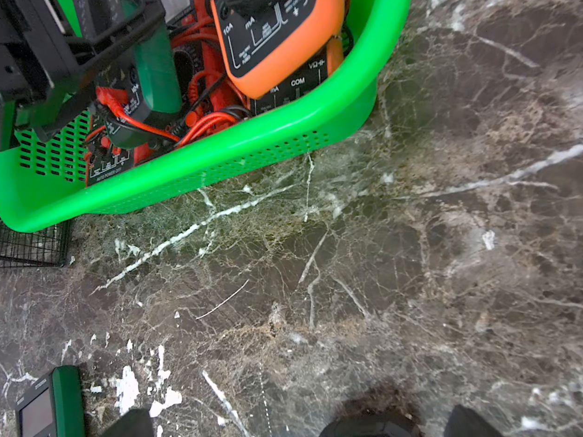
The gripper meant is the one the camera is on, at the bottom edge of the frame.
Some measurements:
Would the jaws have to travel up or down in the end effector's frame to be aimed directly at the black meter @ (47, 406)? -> down
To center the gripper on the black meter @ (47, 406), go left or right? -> left
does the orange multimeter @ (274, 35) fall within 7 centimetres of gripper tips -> No
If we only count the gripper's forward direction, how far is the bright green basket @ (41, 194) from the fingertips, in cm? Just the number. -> 22.5
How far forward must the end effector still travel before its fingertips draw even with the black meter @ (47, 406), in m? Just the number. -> 0.163
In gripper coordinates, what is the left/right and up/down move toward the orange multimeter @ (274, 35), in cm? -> left: 1.3, up: 10.8
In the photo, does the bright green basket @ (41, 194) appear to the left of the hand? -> Yes
